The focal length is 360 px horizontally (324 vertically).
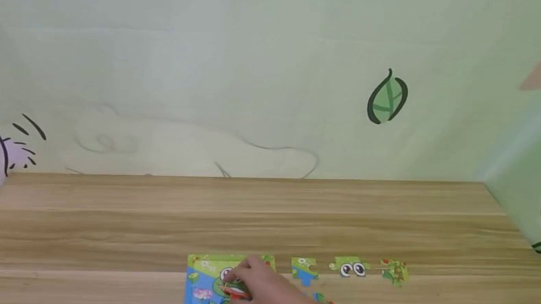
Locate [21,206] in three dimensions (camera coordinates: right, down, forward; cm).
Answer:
(-46.9, 11.4, 60.5)

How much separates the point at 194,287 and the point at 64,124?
0.387m

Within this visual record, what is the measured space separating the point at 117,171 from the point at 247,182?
10.69 inches

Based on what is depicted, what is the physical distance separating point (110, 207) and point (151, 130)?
187 millimetres

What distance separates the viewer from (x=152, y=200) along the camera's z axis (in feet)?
2.203

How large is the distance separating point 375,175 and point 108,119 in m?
0.545

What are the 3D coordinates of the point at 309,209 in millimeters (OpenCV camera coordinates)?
(74, 125, 705)

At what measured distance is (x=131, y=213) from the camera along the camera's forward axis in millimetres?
637

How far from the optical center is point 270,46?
0.595 meters

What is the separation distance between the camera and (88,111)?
0.578 metres

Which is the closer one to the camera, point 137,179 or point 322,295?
point 322,295

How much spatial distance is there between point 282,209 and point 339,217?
0.109 meters

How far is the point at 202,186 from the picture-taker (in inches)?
28.19

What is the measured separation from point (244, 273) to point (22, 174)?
520mm

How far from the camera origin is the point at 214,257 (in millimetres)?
588

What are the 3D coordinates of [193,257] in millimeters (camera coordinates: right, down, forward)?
(-130, 200, 581)

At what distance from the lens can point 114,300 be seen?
0.501m

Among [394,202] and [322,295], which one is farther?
[394,202]

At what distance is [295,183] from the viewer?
76.3 centimetres

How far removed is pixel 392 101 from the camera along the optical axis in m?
0.633
